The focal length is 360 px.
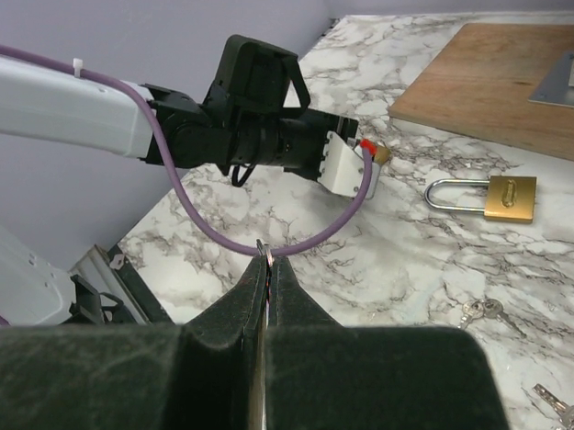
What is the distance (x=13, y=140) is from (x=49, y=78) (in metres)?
0.39

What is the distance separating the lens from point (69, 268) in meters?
0.69

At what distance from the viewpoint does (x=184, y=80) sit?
697mm

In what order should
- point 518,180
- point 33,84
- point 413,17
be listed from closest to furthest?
point 33,84
point 518,180
point 413,17

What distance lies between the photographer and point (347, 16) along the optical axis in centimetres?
81.8

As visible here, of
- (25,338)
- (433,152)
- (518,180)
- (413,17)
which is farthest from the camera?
(413,17)

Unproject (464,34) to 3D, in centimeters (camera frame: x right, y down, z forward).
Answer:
(28.9, -29.4, 58.3)

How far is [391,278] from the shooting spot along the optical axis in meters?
0.41

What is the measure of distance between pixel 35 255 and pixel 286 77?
1.054ft

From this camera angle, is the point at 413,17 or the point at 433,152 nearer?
the point at 433,152

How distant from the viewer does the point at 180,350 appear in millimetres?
35

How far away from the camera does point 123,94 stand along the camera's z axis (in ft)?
0.99

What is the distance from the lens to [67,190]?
638 mm

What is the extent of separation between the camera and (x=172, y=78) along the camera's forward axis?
0.68 m

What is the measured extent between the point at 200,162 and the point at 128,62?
398 millimetres

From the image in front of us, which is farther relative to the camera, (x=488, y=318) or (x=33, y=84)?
(x=488, y=318)

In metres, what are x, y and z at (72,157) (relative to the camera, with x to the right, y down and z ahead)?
(-0.374, -0.100, 0.623)

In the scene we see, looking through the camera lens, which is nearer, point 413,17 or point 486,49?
point 486,49

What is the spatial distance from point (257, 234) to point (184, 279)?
13.3cm

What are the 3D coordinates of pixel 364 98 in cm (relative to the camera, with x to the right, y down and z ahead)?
(13.2, -19.8, 61.6)

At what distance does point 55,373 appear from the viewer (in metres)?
0.03

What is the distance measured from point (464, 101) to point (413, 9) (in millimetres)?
326

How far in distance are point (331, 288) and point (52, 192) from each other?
20.35 inches
